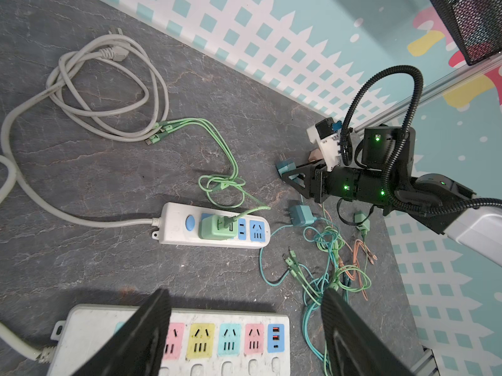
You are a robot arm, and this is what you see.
(1) Would it be incorrect to say the plug at (301, 217) sits farther from the lens than the small power strip at (182, 217)? Answer in JSON.
Solution: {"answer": "no"}
(2) Sweeping your eyes across the image from left to right, which do you reach first, the large power strip at (218, 342) or the plug at (301, 217)? Answer in JSON.
Solution: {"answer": "the large power strip"}
(3) Which piece, right or left, would the plug at (301, 217) land in if the picture were sliced top to bottom at a point between the plug at (301, 217) and the large power strip at (218, 342)? Answer in JSON.
Solution: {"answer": "right"}
